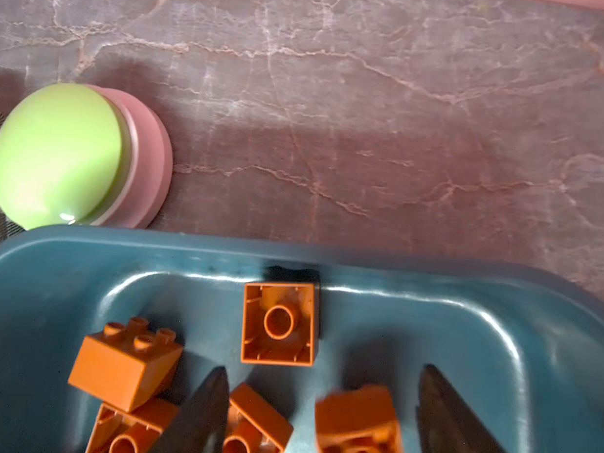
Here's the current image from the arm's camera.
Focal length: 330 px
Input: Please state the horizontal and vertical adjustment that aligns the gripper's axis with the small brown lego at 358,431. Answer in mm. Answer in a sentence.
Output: To line the gripper up with the small brown lego at 358,431 in its own frame, it should move 15 millimeters right and 32 millimeters down.
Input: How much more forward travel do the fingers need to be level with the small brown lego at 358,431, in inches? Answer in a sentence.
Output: To be level with the small brown lego at 358,431, the gripper must still advance 0.3 inches.
